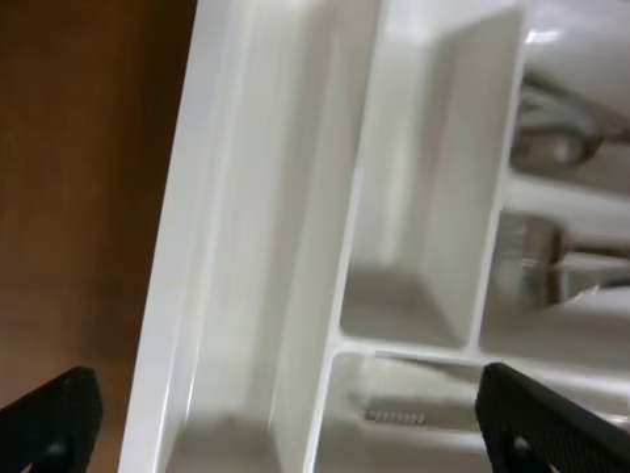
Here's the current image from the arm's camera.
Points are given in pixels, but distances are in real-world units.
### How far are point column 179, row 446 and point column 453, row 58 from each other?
0.286 meters

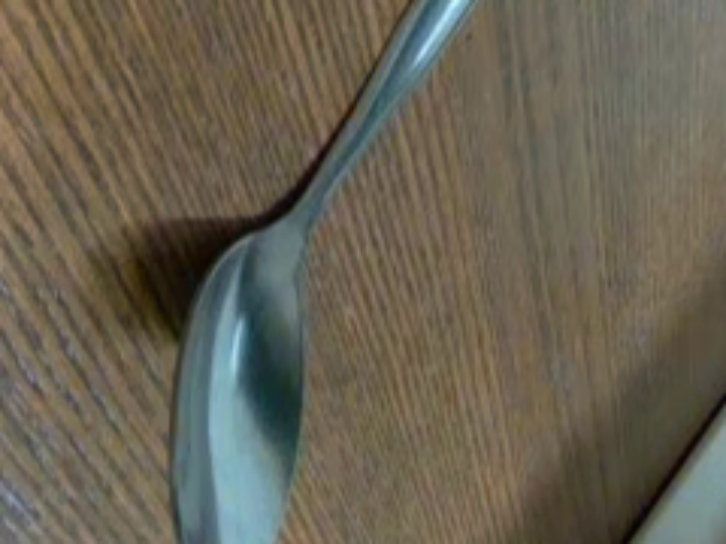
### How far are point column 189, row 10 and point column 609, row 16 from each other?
0.087 meters

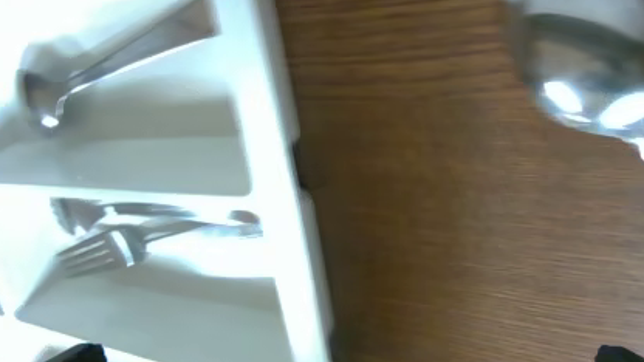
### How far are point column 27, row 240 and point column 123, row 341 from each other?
0.116 meters

